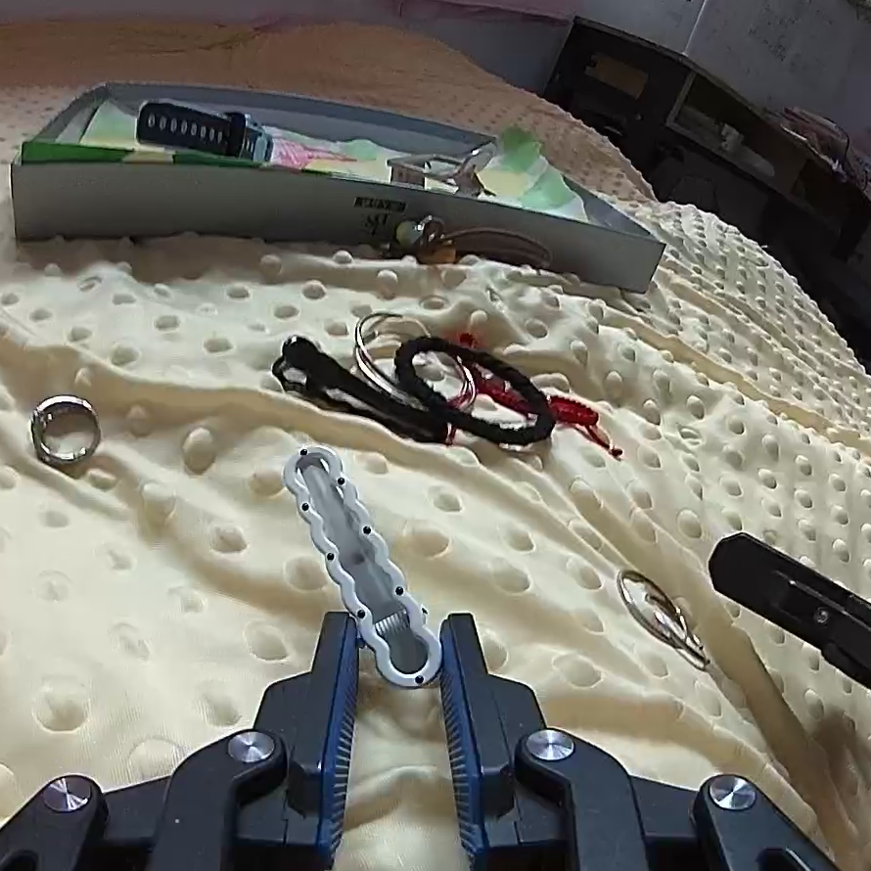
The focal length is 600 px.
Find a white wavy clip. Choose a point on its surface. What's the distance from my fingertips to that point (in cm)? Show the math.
Where the fingertips would meet: at (396, 636), depth ≈ 13.1 cm
White wavy clip: at (358, 562), depth ≈ 12.6 cm
Forward = object depth - fingertip depth = 12.6 - 13.1 = -0.5 cm
Right of the fingertips ≈ -0.8 cm
Down from the fingertips ≈ -1.7 cm
Distance = √(forward² + right² + down²) = √((-0.5)² + (-0.8)² + (-1.7)²) = 1.9 cm
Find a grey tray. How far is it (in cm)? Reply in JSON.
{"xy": [309, 214], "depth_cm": 24.3}
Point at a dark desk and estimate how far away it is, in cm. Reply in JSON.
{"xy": [720, 121], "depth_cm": 101.1}
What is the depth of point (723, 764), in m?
0.11
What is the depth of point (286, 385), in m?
0.18
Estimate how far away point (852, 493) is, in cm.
23.6
